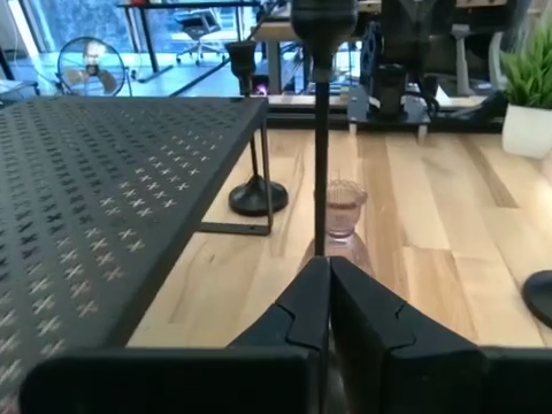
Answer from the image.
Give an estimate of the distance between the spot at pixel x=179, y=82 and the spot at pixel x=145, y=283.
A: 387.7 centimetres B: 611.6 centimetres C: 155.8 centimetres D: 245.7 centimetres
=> A
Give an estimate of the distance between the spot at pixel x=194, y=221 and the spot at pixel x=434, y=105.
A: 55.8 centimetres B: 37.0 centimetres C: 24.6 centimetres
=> A
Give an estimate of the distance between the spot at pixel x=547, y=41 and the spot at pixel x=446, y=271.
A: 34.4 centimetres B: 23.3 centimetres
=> A
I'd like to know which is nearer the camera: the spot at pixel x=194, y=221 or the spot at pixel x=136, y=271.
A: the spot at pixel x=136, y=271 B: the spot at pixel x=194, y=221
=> A
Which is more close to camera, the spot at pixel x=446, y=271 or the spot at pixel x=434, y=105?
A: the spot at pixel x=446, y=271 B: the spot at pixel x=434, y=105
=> A
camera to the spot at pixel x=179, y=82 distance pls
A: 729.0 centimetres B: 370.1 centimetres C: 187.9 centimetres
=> B
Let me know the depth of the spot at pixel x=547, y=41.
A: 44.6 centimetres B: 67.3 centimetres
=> A
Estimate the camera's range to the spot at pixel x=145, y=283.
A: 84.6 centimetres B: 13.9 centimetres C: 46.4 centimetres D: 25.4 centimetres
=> B
